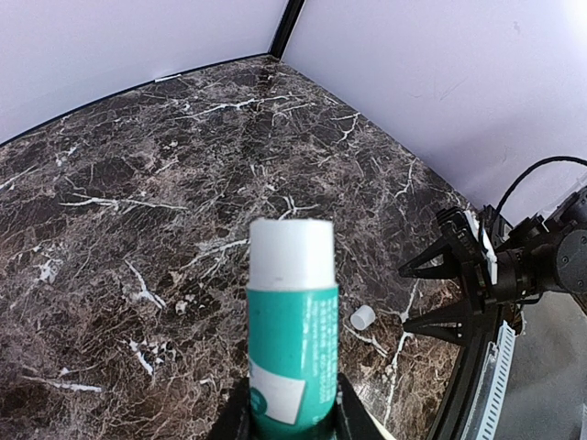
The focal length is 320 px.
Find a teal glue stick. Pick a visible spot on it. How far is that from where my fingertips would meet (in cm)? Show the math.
Where the fingertips would meet: pixel (293, 387), depth ≈ 9.2 cm
Teal glue stick: pixel (292, 293), depth ≈ 7.0 cm
Forward = object depth − fingertip depth = 7.0 − 9.2 = -2.2 cm
Right of the fingertips ≈ -0.1 cm
Down from the fingertips ≈ -3.8 cm
Distance = √(forward² + right² + down²) = √((-2.2)² + (-0.1)² + (-3.8)²) = 4.4 cm
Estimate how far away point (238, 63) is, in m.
0.680
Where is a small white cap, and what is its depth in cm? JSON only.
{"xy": [363, 316], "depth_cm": 36.6}
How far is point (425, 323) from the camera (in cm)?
29.1
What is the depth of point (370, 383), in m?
0.327
